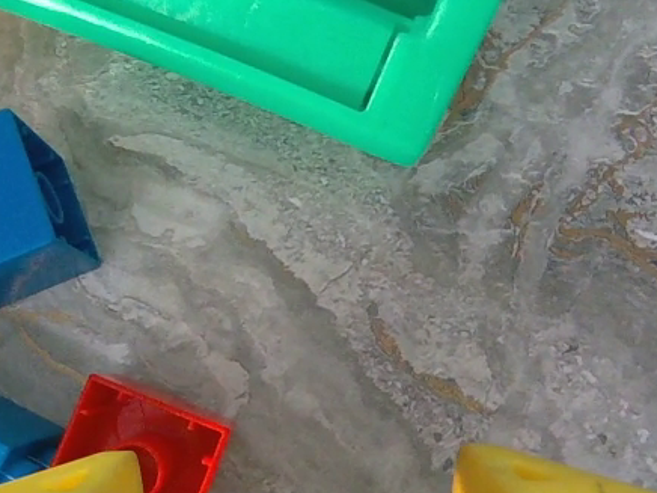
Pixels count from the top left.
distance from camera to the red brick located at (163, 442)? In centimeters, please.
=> 12.4 centimeters
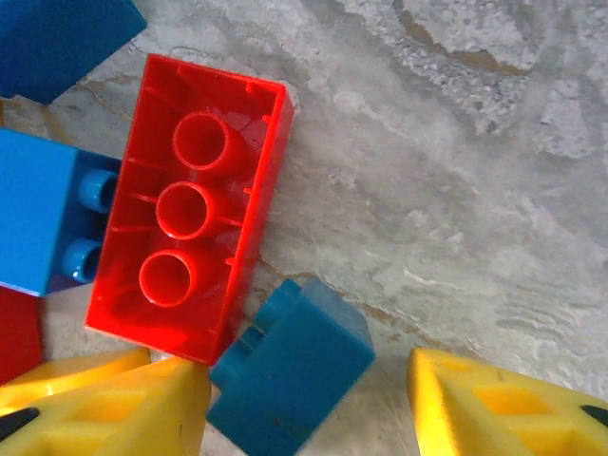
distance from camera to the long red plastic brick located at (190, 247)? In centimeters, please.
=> 9.3 centimeters
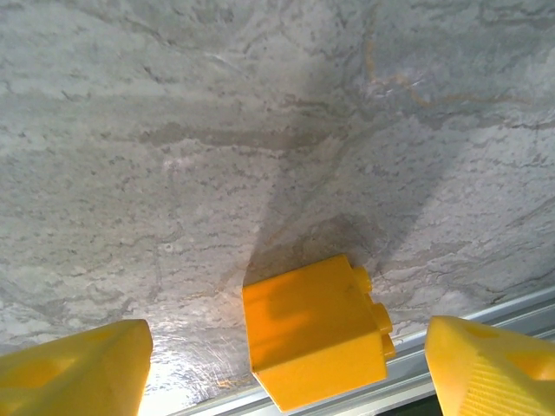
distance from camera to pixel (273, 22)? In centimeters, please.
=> 7.2 centimeters
